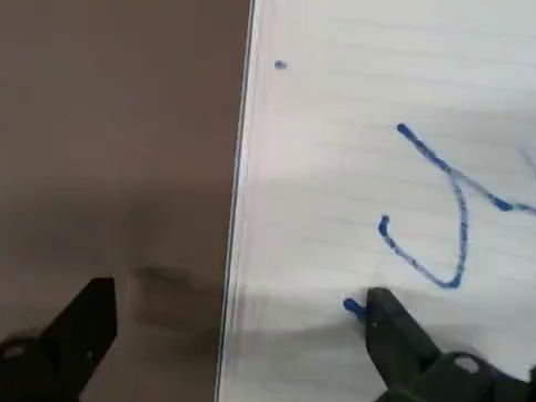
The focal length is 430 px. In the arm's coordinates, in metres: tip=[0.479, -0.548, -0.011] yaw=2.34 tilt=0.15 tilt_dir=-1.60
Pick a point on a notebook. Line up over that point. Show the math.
Notebook: at (429, 145)
Spot straight below the gripper: (245, 286)
Gap right in the picture ≈ 0.061 m
Gap up in the picture ≈ 0.052 m
Picture right, in the arm's axes = (cos(yaw), sin(yaw)) = (cos(2.34), sin(2.34)) = (-0.696, 0.718)
Picture up, in the arm's axes = (-sin(yaw), cos(yaw)) = (-0.718, -0.696)
Move = gap right · picture right + gap up · picture up = 0.061 · (-0.696, 0.718) + 0.052 · (-0.718, -0.696) = (-0.080, 0.008) m
New position = tip + move = (0.479, -0.548) + (-0.080, 0.008) = (0.399, -0.540) m
Distance to move = √((-0.080)² + 0.008²) = 0.080 m
Lined up before moving (within 0.02 m)? 0.080 ≥ 0.02, so no
